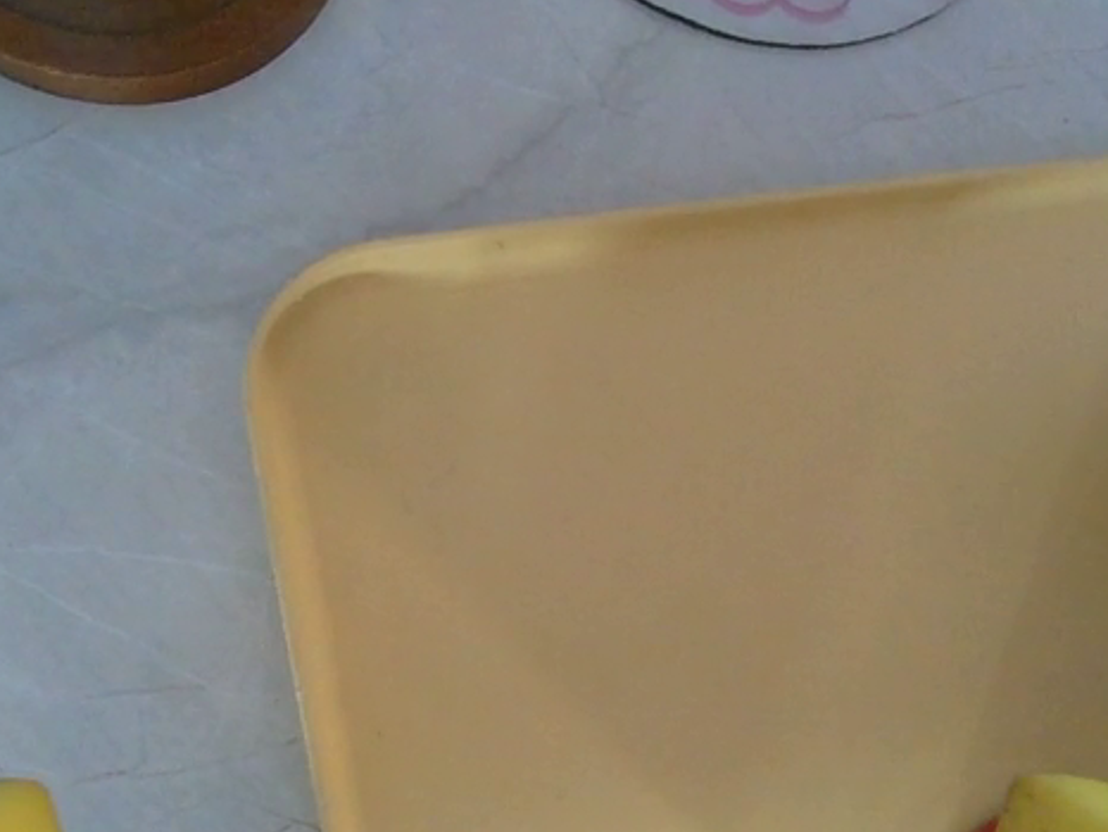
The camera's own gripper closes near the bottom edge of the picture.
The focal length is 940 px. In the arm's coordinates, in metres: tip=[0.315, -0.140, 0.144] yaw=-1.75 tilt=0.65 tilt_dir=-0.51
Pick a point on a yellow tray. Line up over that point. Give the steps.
Yellow tray: at (714, 538)
Where the gripper would land: (397, 714)
Offset right in the picture ≈ 0.077 m
Offset up in the picture ≈ 0.039 m
Picture right, in the arm's axes = (cos(yaw), sin(yaw)) = (cos(-1.75), sin(-1.75)) = (-0.178, -0.984)
Picture up, in the arm's axes = (-sin(yaw), cos(yaw)) = (0.984, -0.178)
Move = offset right × picture right + offset up × picture up = 0.077 × (-0.178, -0.984) + 0.039 × (0.984, -0.178) = (0.025, -0.083) m
New position = tip + move = (0.315, -0.140) + (0.025, -0.083) = (0.340, -0.223) m
Length of the move = √(0.025² + (-0.083)²) = 0.087 m
Lined up before moving (within 0.02 m)? 0.087 ≥ 0.02, so no
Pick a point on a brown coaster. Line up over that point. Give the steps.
Brown coaster: at (177, 20)
Where the gripper would land: (397, 714)
Offset right in the picture ≈ -0.052 m
Offset up in the picture ≈ 0.155 m
Picture right, in the arm's axes = (cos(yaw), sin(yaw)) = (cos(-1.75), sin(-1.75)) = (-0.178, -0.984)
Picture up, in the arm's axes = (-sin(yaw), cos(yaw)) = (0.984, -0.178)
Move = offset right × picture right + offset up × picture up = -0.052 × (-0.178, -0.984) + 0.155 × (0.984, -0.178) = (0.162, 0.024) m
New position = tip + move = (0.315, -0.140) + (0.162, 0.024) = (0.477, -0.116) m
Length of the move = √(0.162² + 0.024²) = 0.164 m
Lined up before moving (within 0.02 m)? 0.164 ≥ 0.02, so no
